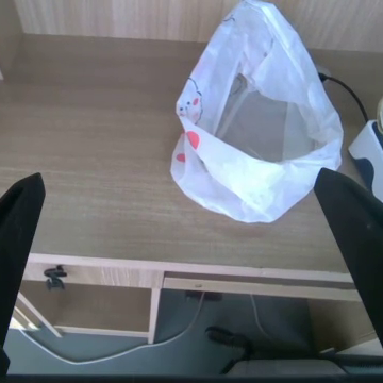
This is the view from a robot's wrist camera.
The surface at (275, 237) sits 479 mm from the camera.
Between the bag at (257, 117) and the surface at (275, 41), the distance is 119 mm.
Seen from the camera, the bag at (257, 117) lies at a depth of 593 mm.
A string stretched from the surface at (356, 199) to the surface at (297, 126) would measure 496 mm.
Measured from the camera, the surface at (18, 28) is 630 mm away.
